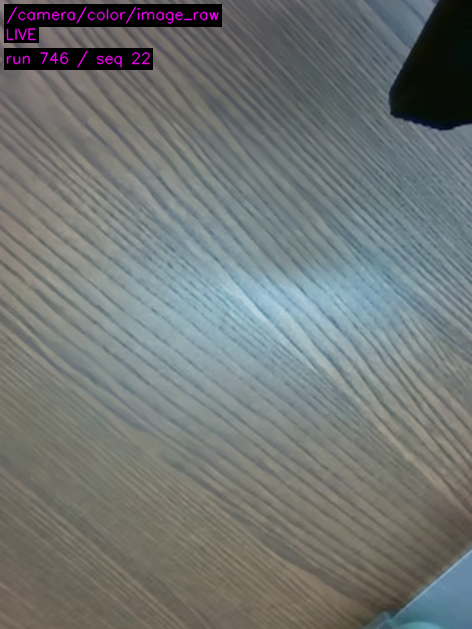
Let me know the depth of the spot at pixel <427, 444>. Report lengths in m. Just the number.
0.375
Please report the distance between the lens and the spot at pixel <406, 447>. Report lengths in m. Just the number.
0.375
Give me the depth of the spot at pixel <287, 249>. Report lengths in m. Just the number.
0.353
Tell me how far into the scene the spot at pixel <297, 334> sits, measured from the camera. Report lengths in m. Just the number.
0.362
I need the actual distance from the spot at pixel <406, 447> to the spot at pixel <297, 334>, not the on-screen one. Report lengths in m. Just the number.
0.114
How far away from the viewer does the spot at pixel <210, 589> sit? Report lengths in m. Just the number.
0.395
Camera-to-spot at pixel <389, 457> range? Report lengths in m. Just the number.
0.377
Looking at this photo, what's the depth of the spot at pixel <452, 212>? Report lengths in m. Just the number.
0.350
